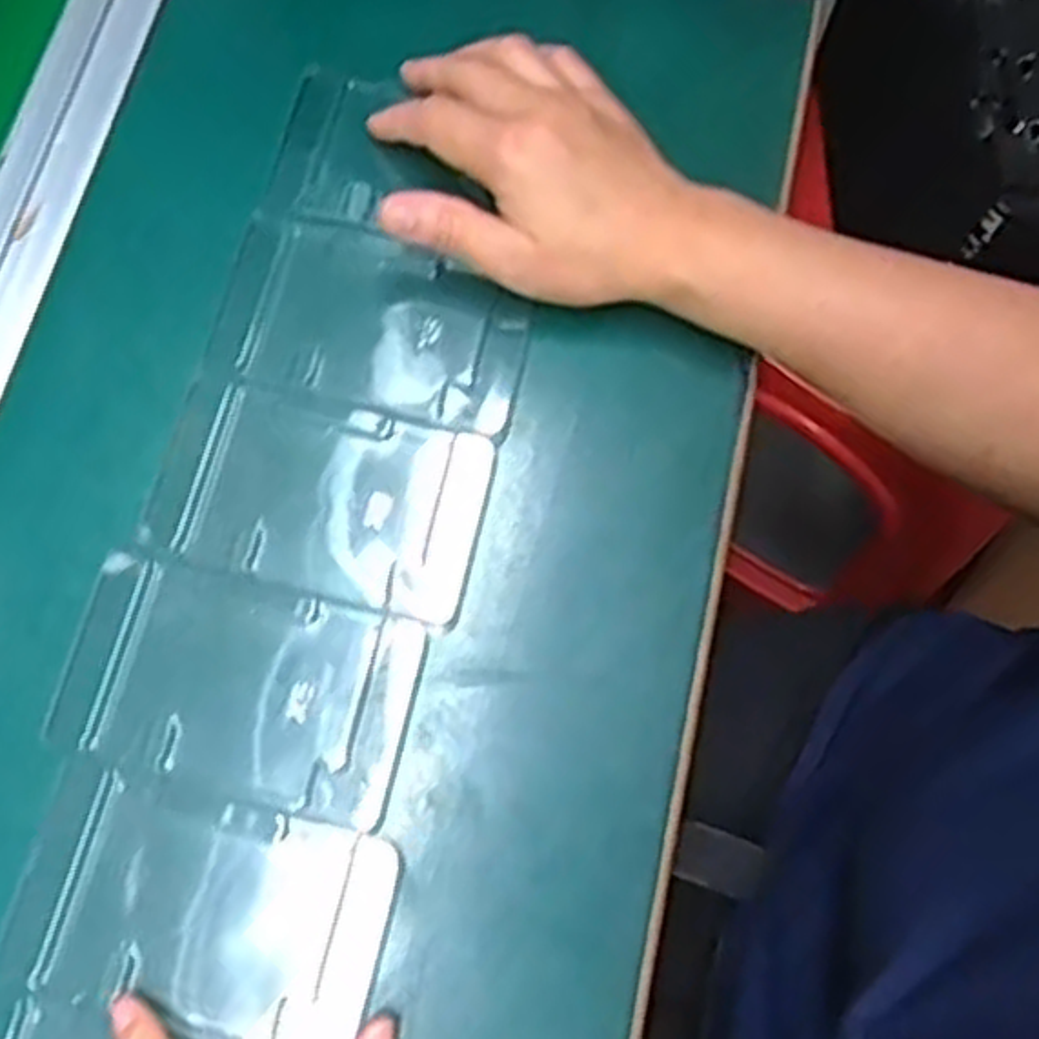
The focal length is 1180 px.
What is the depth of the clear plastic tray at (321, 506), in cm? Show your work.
Endpoints: (171, 462), (478, 538)
Physical span ≈ 12.5 cm
Span in pixels = √((478 - 171)² + (538 - 462)²) = 316 px
Distance = focal length × physical span / span in pixels = 1180 × 12.5 / 316 = 46.7 cm
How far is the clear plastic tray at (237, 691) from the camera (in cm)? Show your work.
Endpoints: (74, 647), (403, 733)
Physical span ≈ 12.7 cm
Span in pixels = √((403 - 74)² + (733 - 647)²) = 340 px
Distance = focal length × physical span / span in pixels = 1180 × 12.7 / 340 = 44.1 cm
